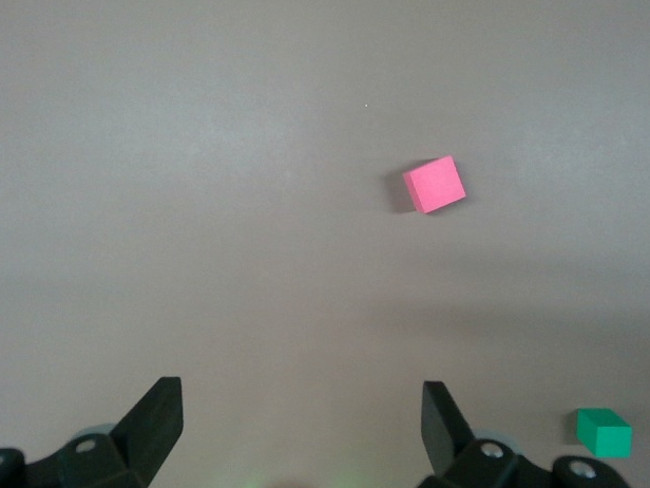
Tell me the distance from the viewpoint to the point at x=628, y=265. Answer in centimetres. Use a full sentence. The camera sees the point at x=628, y=265 at a depth of 60.3 centimetres.
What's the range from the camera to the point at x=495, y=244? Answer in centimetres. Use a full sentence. The point at x=495, y=244 lies at roughly 60.8 centimetres from the camera.
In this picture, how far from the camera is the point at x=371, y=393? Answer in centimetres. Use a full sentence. The point at x=371, y=393 sits 64.9 centimetres from the camera.
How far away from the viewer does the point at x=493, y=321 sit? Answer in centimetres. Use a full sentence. The point at x=493, y=321 has a depth from the camera of 62.4 centimetres.
